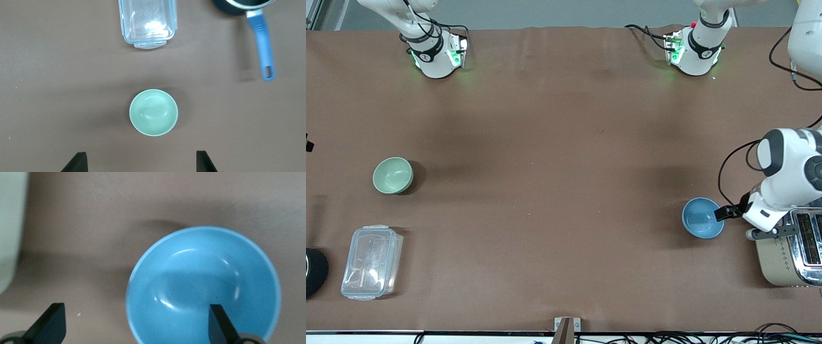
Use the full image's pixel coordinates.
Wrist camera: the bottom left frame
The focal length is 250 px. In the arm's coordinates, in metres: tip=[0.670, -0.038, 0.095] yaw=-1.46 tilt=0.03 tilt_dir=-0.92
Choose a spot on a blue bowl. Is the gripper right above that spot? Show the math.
Blue bowl: pixel (203, 296)
Where the gripper would land: (139, 287)
Gap right in the image ~ 0.067 m
Gap up in the image ~ -0.021 m
Image right, in the arm's axes = (cos(yaw), sin(yaw)) = (cos(-1.46), sin(-1.46)) = (0.111, -0.994)
Image up, in the arm's axes = (-sin(yaw), cos(yaw)) = (0.994, 0.111)
Move = gap right * image right + gap up * image up = 0.067 * (0.111, -0.994) + (-0.021) * (0.994, 0.111) = (-0.013, -0.069) m
New position = tip + move = (0.670, -0.038) + (-0.013, -0.069) = (0.657, -0.107) m
Distance to move = sqrt((-0.013)**2 + (-0.069)**2) = 0.070 m
Lined up (within 0.02 m)? 0.070 >= 0.02, so no
